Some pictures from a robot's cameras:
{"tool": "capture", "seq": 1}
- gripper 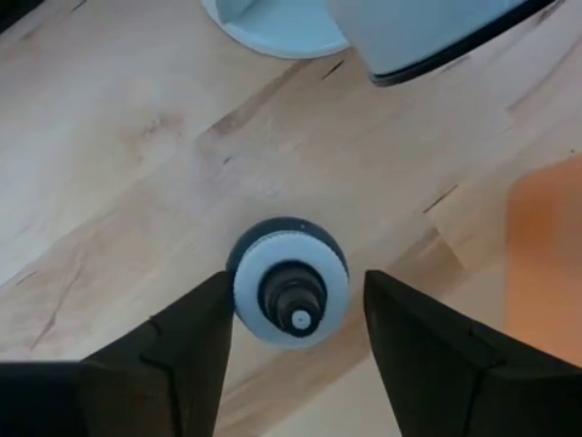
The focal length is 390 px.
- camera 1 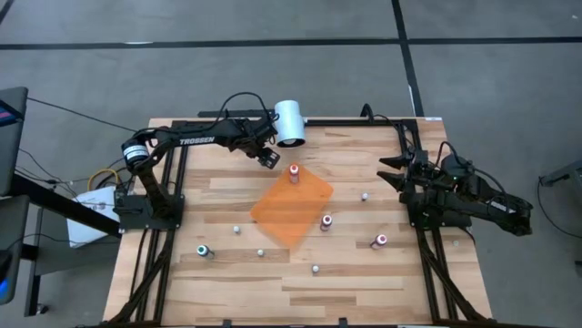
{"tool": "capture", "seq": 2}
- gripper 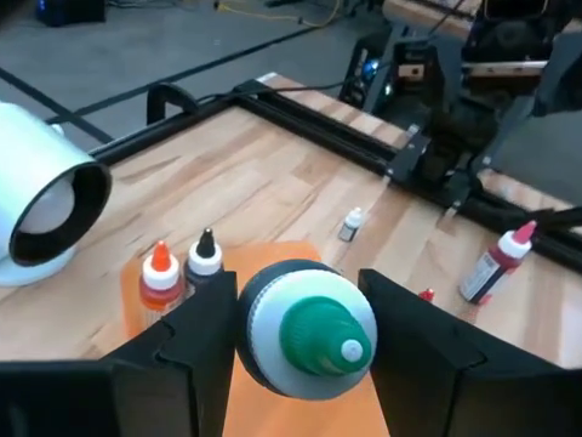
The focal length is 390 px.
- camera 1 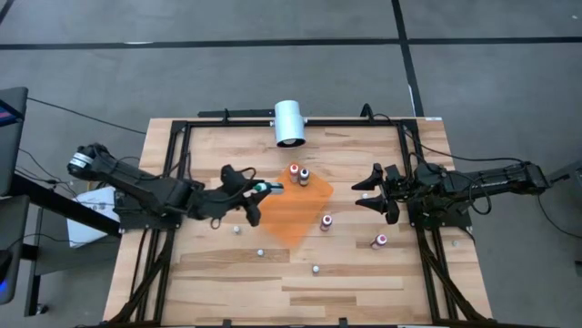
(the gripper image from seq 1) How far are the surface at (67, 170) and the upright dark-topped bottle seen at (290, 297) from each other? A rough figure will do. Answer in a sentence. Measured point to point, the surface at (67, 170) and the upright dark-topped bottle seen at (290, 297) are 0.14 metres apart.
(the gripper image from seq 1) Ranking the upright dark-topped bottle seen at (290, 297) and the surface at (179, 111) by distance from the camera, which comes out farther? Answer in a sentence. Measured from the camera, the farther of the upright dark-topped bottle seen at (290, 297) and the surface at (179, 111) is the surface at (179, 111).
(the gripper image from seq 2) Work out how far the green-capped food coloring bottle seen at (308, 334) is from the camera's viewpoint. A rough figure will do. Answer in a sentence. Along the camera's viewing axis, the green-capped food coloring bottle seen at (308, 334) is 0.08 metres out.
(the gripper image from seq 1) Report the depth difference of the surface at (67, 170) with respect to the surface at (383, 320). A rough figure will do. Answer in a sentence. Along the viewing axis, the surface at (67, 170) lies beyond the surface at (383, 320) by 0.09 metres.
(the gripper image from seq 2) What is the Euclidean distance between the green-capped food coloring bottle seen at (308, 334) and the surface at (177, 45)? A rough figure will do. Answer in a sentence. The green-capped food coloring bottle seen at (308, 334) and the surface at (177, 45) sit about 3.97 metres from each other.
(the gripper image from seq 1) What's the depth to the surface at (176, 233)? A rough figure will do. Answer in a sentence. In camera coordinates, the surface at (176, 233) has a depth of 0.18 metres.
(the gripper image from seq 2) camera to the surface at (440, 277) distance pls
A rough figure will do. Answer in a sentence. The camera is separated from the surface at (440, 277) by 0.52 metres.
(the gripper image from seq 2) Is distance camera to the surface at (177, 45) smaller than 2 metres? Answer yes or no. No
